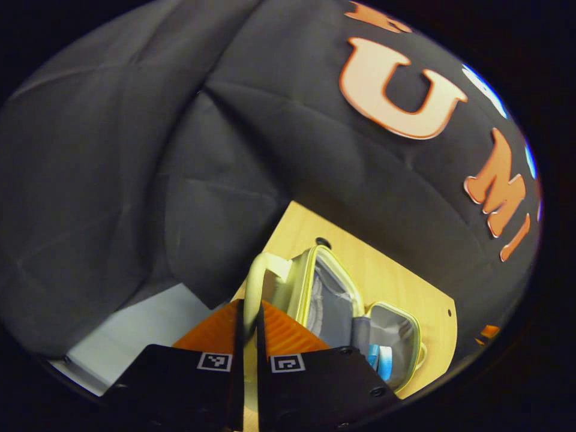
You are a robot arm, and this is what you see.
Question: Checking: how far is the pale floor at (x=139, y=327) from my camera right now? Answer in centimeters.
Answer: ~53.0 centimeters

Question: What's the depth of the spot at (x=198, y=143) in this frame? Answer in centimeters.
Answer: ~51.4 centimeters

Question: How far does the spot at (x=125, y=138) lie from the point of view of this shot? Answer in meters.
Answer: ~0.276 meters

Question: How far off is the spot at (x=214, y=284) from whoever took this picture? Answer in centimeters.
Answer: ~75.0 centimeters

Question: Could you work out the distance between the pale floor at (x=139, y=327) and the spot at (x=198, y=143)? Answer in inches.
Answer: ~36.5 inches

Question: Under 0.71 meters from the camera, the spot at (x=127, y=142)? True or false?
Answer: true

